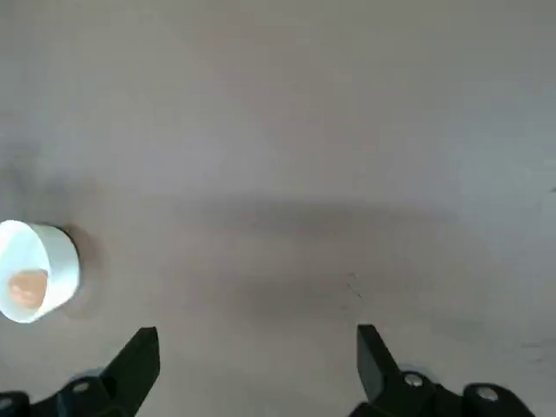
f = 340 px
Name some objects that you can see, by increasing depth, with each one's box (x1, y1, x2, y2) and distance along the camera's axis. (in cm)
- white cup: [0, 220, 80, 323], 41.5 cm
- light brown egg: [9, 269, 48, 308], 41.5 cm

